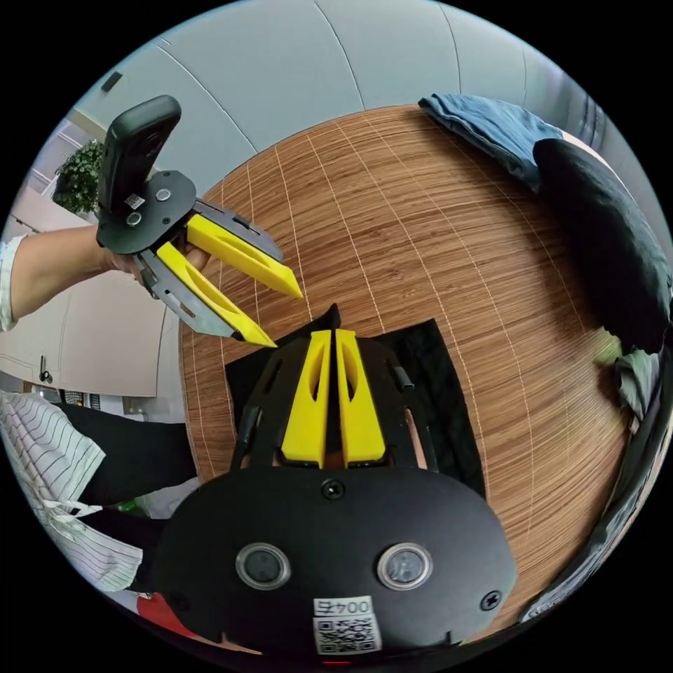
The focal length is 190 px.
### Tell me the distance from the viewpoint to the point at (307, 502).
4 cm

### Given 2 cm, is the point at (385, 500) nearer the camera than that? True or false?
false

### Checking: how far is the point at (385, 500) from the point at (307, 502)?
2 cm

